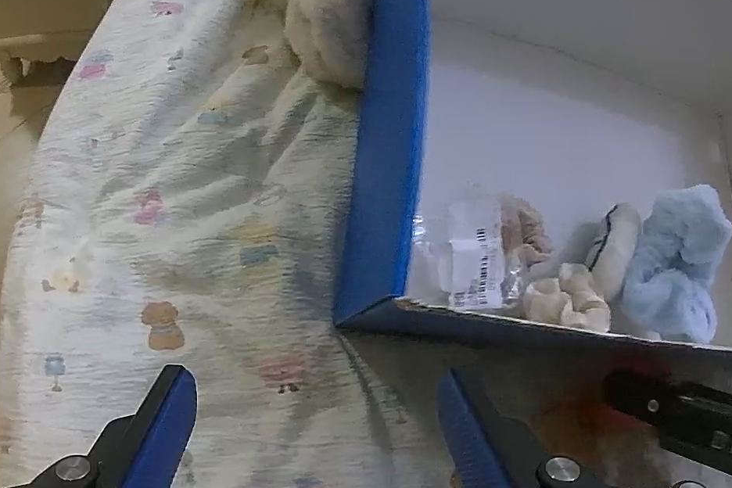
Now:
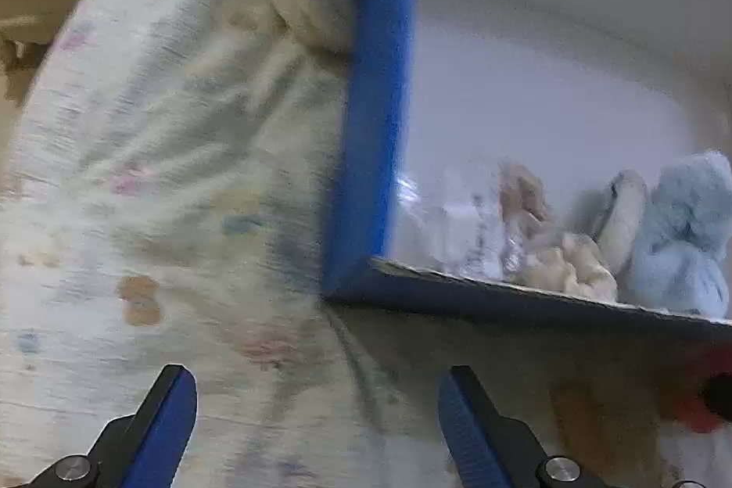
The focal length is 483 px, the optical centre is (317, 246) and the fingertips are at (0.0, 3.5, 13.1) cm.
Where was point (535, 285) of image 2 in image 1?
[534, 314]
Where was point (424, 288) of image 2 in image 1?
[433, 320]
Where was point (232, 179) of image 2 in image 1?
[249, 212]
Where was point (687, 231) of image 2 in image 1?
[677, 259]
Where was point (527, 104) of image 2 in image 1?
[528, 140]
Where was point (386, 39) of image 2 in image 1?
[400, 83]
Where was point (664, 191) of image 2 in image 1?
[656, 222]
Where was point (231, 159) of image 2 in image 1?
[248, 191]
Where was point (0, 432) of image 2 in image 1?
[26, 450]
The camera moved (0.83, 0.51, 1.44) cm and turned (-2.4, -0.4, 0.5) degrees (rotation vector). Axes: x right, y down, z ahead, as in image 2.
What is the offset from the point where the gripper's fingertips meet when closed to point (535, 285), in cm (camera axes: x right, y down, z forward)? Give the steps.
In image 1: (534, 314)
Lens distortion: too large to triangulate
Depth by eye ~ 20.9 cm
Right of the camera ~ 10.2 cm
Down from the camera ~ 1.8 cm
Offset = (right, down, depth) - fingertips = (10.2, 1.8, 20.9) - (0.0, 3.5, 13.1) = (10.2, -1.7, 7.8) cm
Would closing now pinch that exact spot? no
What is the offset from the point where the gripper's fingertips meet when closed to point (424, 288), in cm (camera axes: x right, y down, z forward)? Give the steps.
In image 1: (433, 320)
Lens distortion: too large to triangulate
Depth by eye ~ 13.9 cm
Right of the camera = (x - centre x) * depth / focal length = (424 - 317) * 13.9 / 483 = 3.1 cm
Down from the camera = (y - centre y) * depth / focal length = (288 - 246) * 13.9 / 483 = 1.2 cm
Offset = (right, down, depth) - fingertips = (3.1, 1.2, 13.9) - (0.0, 3.5, 13.1) = (3.1, -2.3, 0.8) cm
Would closing now pinch that exact spot? no
